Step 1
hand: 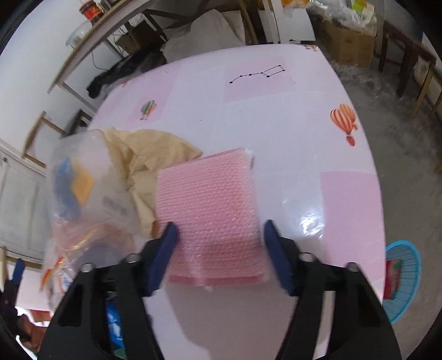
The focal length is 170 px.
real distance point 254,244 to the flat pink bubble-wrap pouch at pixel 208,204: 4.5 cm
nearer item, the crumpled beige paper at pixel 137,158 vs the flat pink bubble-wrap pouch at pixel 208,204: The flat pink bubble-wrap pouch
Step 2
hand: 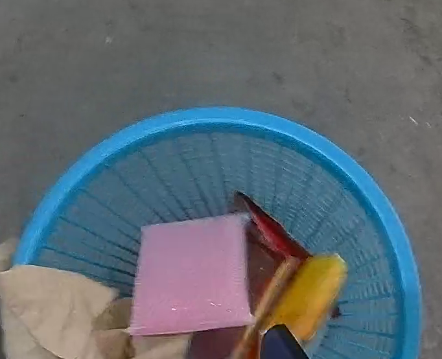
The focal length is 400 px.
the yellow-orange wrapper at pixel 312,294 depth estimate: 23.8 cm
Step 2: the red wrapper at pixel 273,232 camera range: 29.0 cm
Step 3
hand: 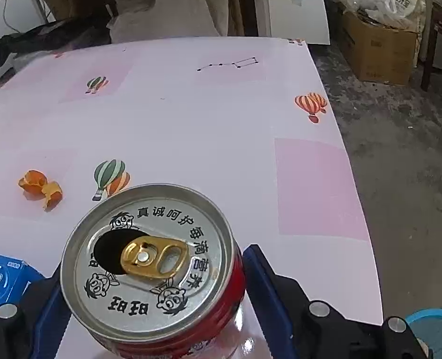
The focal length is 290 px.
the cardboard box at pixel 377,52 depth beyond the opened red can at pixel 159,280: 98.3 cm
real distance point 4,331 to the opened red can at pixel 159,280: 5.0 cm
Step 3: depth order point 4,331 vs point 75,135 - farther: Point 75,135
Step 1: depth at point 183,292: 13.3 cm
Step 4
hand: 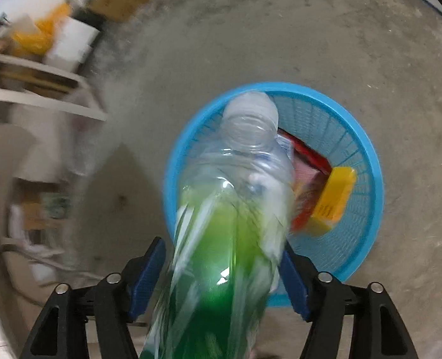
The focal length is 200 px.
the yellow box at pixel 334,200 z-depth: 18.5 cm
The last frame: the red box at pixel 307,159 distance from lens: 24.1 cm
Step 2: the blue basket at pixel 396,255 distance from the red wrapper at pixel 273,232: 11.2 cm
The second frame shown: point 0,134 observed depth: 51.4 cm
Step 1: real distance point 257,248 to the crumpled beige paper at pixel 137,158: 13.8 cm
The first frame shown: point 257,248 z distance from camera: 11.1 cm
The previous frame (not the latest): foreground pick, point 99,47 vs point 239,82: Point 239,82
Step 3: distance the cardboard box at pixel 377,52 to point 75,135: 127.3 cm
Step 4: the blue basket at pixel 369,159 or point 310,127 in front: The blue basket at pixel 369,159
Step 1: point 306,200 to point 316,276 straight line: 7.9 cm
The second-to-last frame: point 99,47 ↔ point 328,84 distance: 99.5 cm
